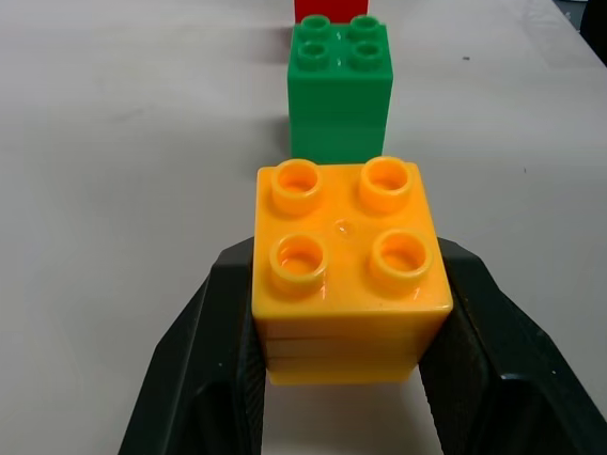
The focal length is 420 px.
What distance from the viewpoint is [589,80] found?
18.7 cm

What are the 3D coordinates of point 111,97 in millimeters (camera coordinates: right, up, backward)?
(-81, 55, -175)

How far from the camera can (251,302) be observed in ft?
0.225

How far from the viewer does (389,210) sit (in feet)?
0.252

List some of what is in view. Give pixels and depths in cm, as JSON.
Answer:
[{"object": "yellow cube", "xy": [351, 268], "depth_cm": 7.1}]

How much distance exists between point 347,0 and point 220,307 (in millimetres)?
160

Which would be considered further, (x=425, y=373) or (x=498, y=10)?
(x=498, y=10)

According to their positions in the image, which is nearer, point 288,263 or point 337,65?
point 288,263

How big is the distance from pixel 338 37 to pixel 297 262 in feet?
0.306

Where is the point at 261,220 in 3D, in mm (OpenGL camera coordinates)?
(-8, 1, -78)

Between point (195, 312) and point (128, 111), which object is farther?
point (128, 111)

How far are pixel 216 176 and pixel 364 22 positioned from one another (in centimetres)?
7.1

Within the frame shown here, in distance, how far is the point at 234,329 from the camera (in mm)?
62

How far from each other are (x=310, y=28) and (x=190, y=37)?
0.329 ft

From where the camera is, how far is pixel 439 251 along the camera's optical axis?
0.073 metres

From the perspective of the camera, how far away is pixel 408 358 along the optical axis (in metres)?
0.081

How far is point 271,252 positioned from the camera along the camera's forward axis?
6.8 centimetres

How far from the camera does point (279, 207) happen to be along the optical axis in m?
0.078
